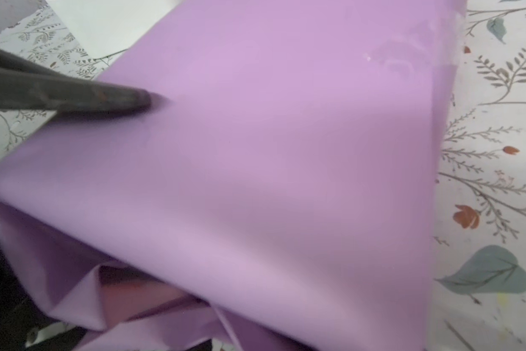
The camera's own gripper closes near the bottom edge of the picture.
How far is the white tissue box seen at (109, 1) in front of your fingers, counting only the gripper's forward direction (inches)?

Roughly 10.0 inches ahead of the tips.

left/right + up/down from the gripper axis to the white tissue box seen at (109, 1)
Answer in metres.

Aligning the claw with the white tissue box seen at (109, 1) in the gripper frame takes 0.185 metres left and 0.104 metres up.

